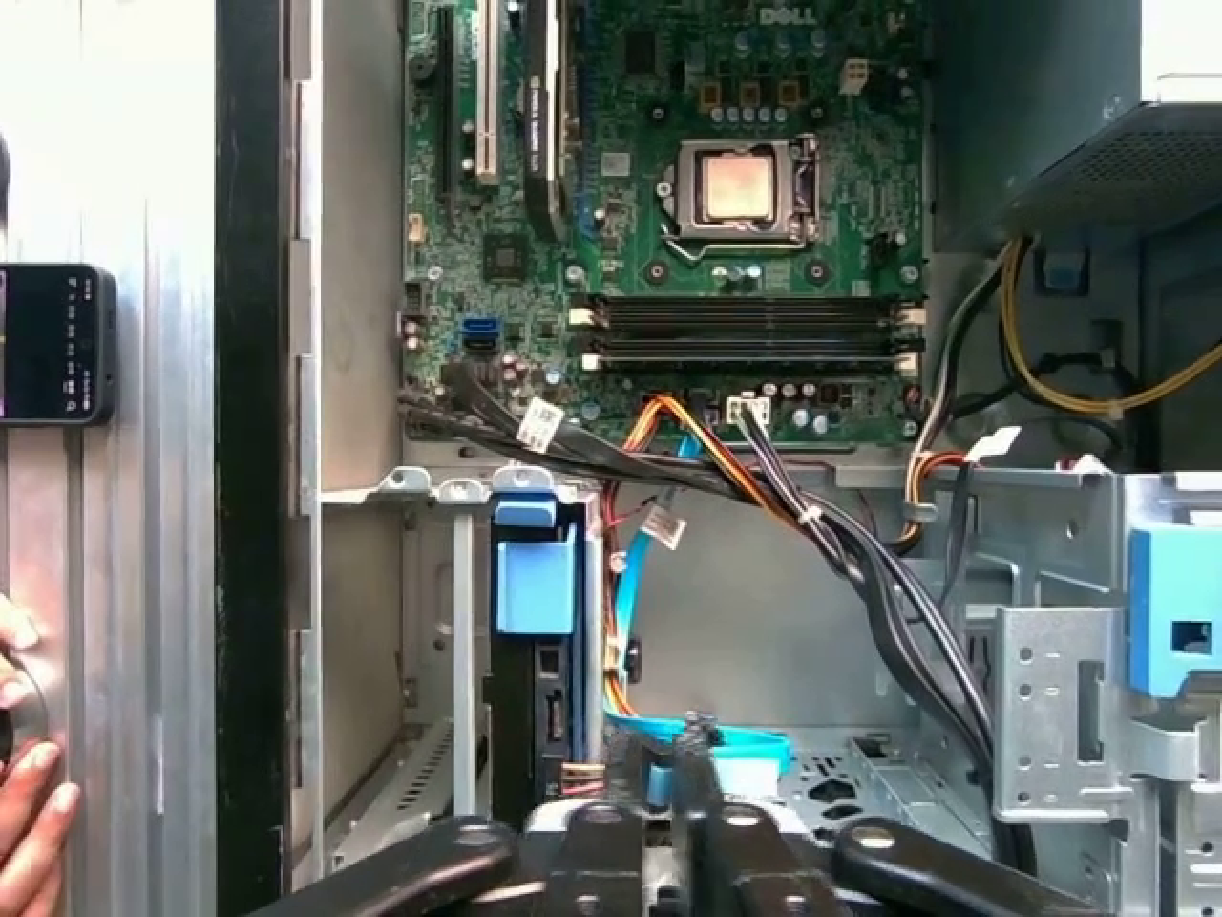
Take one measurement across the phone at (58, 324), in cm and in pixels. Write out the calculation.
True span ≈ 7.8 cm
Opposite edges: (58, 264), (58, 425)
Span in the image = 425 − 264 = 161 px
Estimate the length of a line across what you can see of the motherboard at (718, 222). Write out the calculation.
True span ≈ 24.2 cm
Opposite edges: (406, 220), (922, 224)
Span in the image = √((922 − 406)² + (224 − 220)²) = 516 px
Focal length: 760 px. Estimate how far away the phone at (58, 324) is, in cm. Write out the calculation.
Distance = focal length × true span / span in the image = 760 × 7.8 / 161 = 36.8 cm
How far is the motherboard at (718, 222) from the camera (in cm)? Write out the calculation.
Distance = focal length × true span / span in the image = 760 × 24.2 / 516 = 35.6 cm
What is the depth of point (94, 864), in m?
0.381
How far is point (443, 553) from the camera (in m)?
0.372
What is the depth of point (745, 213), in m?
0.348
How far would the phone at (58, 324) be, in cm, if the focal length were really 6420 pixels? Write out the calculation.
Distance = focal length × true span / span in the image = 6420 × 7.8 / 161 = 311.0 cm
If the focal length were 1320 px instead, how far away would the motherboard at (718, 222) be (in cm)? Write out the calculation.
Distance = focal length × true span / span in the image = 1320 × 24.2 / 516 = 61.9 cm
